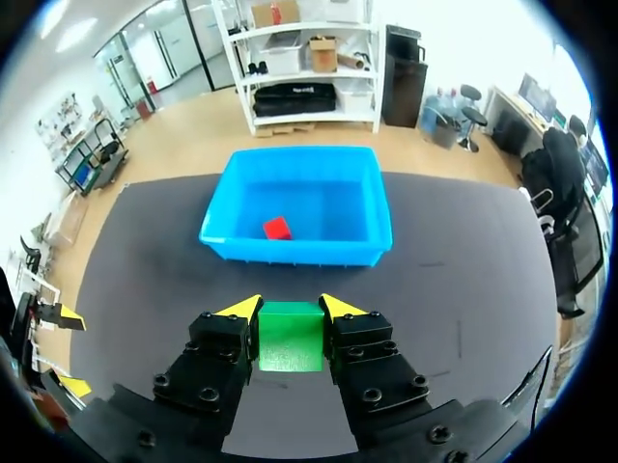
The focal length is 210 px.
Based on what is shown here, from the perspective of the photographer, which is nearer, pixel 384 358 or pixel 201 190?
pixel 384 358

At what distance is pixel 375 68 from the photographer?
1.172 m

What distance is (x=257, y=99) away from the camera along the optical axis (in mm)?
1515

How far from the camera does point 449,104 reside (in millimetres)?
1260

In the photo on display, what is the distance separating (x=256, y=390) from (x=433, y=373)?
0.227 meters

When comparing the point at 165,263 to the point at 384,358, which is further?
the point at 165,263

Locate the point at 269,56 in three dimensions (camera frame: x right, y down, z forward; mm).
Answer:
(-198, -1181, 1058)

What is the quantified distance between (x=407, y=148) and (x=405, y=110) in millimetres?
408

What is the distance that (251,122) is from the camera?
1.623m

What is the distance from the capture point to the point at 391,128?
1587mm

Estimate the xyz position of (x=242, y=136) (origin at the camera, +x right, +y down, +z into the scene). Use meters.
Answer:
(-0.518, -0.832, 1.744)

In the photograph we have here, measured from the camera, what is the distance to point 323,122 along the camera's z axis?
1706 mm

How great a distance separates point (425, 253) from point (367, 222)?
0.102 m

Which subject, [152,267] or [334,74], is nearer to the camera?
[152,267]

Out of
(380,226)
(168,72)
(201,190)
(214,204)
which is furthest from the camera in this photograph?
(168,72)

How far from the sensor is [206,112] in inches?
87.27

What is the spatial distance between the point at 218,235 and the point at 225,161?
1506 millimetres

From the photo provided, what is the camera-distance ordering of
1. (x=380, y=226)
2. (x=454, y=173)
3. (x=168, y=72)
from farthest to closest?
1. (x=168, y=72)
2. (x=454, y=173)
3. (x=380, y=226)

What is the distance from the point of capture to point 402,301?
0.752 ft

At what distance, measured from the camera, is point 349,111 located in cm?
148.3

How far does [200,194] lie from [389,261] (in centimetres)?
36.5

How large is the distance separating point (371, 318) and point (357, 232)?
217mm

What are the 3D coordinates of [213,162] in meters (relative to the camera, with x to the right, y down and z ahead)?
(-0.721, -0.536, 1.592)
